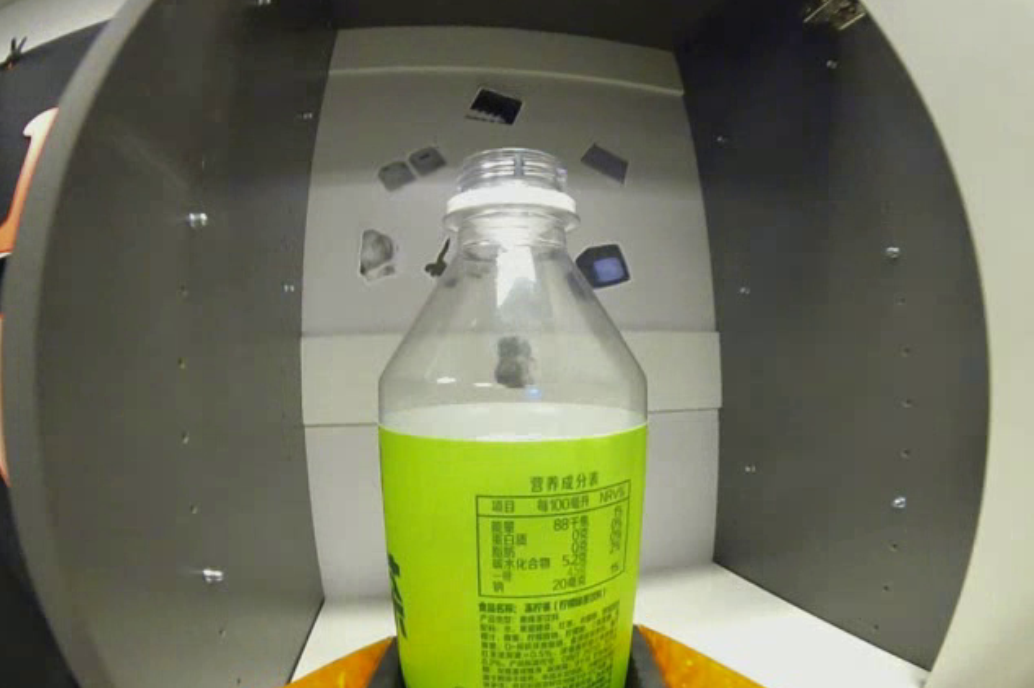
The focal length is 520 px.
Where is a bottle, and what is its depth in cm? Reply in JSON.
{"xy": [511, 385], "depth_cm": 9.7}
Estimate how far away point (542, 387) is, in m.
0.098
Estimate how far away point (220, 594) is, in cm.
19.7
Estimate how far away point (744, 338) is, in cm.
36.5
